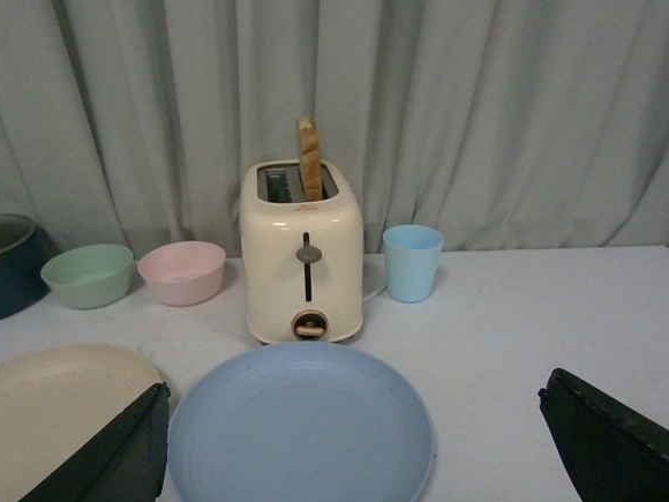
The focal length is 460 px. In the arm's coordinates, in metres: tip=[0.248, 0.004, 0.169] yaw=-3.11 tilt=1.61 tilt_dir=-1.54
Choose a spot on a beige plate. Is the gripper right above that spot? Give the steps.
Beige plate: pixel (24, 428)
Going straight down, the gripper lands: below the picture
Offset right in the picture ≈ -0.276 m
Offset up in the picture ≈ 0.237 m
Picture right, in the arm's axes = (cos(yaw), sin(yaw)) = (cos(-3.11), sin(-3.11)) = (-1.000, -0.032)
Picture up, in the arm's axes = (-sin(yaw), cos(yaw)) = (0.032, -1.000)
Move = offset right × picture right + offset up × picture up = -0.276 × (-1.000, -0.032) + 0.237 × (0.032, -1.000) = (0.284, -0.228) m
Target = tip + move = (0.248, 0.004) + (0.284, -0.228) = (0.532, -0.224) m
Length of the move = √(0.284² + (-0.228)²) = 0.364 m
Lined up (within 0.02 m)? 0.364 ≥ 0.02, so no
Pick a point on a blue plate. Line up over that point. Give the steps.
Blue plate: pixel (300, 443)
Going straight down, the gripper lands: below the picture
Offset right in the picture ≈ -0.016 m
Offset up in the picture ≈ 0.216 m
Picture right, in the arm's axes = (cos(yaw), sin(yaw)) = (cos(-3.11), sin(-3.11)) = (-1.000, -0.032)
Picture up, in the arm's axes = (-sin(yaw), cos(yaw)) = (0.032, -1.000)
Move = offset right × picture right + offset up × picture up = -0.016 × (-1.000, -0.032) + 0.216 × (0.032, -1.000) = (0.023, -0.215) m
Target = tip + move = (0.248, 0.004) + (0.023, -0.215) = (0.271, -0.211) m
Length of the move = √(0.023² + (-0.215)²) = 0.216 m
Lined up already (within 0.02 m)? 0.216 ≥ 0.02, so no
